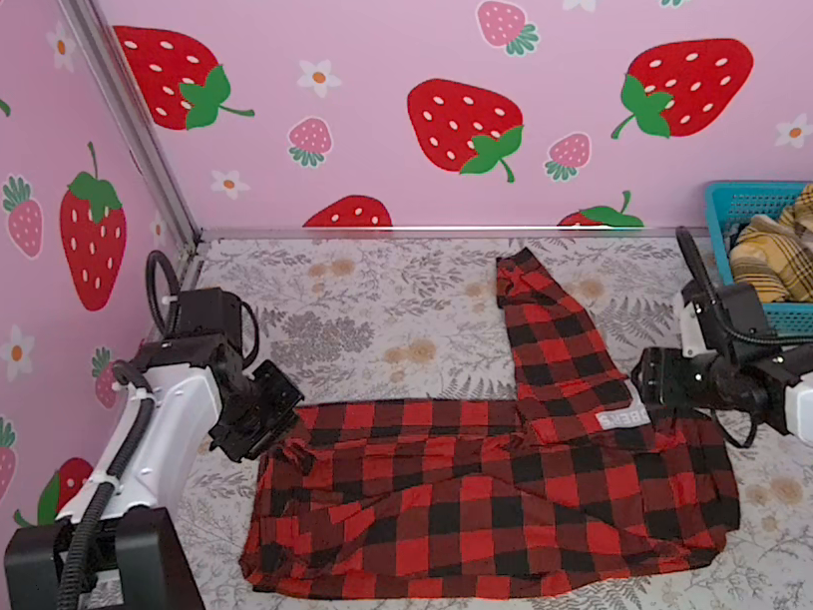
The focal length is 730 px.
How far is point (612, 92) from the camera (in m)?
1.076
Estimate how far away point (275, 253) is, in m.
1.212
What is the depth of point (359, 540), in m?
0.881
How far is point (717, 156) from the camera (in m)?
1.152
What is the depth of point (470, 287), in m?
1.163
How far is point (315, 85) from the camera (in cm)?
106.1
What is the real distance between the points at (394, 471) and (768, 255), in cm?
61.3
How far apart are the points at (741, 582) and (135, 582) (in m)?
0.687
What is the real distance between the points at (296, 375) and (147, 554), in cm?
62.9
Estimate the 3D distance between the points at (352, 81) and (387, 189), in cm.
20.2
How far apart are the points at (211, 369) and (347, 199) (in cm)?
66.3
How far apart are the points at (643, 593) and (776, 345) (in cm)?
34.8
